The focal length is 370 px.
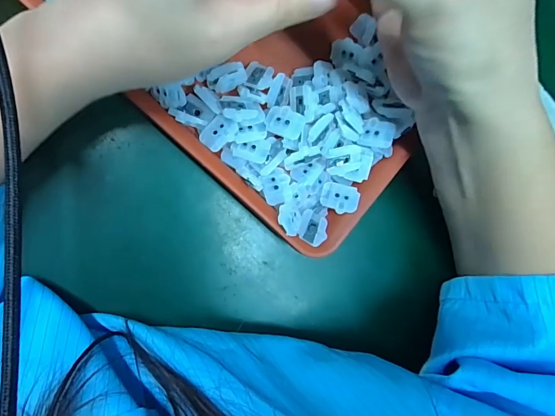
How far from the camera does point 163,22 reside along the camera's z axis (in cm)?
12.3

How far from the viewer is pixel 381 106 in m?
0.234

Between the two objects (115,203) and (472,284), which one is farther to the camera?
(472,284)

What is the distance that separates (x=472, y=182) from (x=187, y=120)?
14.8cm

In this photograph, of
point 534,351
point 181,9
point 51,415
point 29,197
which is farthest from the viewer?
point 534,351

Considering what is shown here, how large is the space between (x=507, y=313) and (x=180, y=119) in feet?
0.658

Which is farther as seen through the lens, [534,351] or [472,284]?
[472,284]

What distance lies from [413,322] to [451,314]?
3.2cm

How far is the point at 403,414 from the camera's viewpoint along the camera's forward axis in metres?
0.207

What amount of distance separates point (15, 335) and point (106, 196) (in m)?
0.110

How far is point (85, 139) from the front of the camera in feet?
0.654

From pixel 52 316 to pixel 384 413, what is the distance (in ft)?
0.554

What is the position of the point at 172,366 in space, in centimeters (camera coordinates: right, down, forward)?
(-5.2, 7.4, 17.9)

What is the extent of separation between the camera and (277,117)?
8.34 inches

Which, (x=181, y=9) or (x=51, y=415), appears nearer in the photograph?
(x=181, y=9)

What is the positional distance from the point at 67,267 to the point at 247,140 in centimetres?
12.8

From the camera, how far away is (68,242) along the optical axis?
7.97 inches

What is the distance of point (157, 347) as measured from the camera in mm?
183

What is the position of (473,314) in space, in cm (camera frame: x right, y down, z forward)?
(10.7, 5.8, 24.2)

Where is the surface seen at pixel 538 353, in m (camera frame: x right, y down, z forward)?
(0.121, 0.068, 0.213)

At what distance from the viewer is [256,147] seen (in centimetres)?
21.2

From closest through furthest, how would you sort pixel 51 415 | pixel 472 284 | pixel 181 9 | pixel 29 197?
pixel 181 9
pixel 51 415
pixel 29 197
pixel 472 284

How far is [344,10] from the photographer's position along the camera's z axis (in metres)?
0.232
